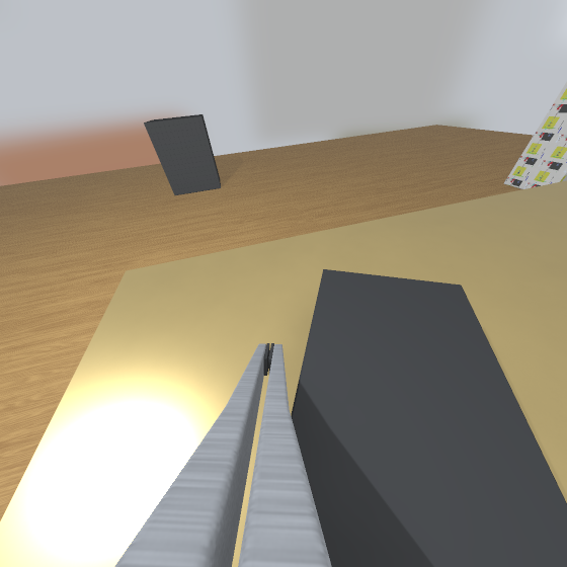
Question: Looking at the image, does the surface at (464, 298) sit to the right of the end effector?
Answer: Yes.

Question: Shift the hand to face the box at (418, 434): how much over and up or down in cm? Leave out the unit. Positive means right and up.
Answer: 5.6, -0.7

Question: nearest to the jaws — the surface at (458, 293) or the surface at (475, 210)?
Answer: surface at (458, 293)

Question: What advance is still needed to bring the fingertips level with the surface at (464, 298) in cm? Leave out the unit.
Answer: 1.2

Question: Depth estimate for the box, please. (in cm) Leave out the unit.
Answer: 7.2

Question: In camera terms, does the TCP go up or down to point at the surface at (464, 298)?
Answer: up

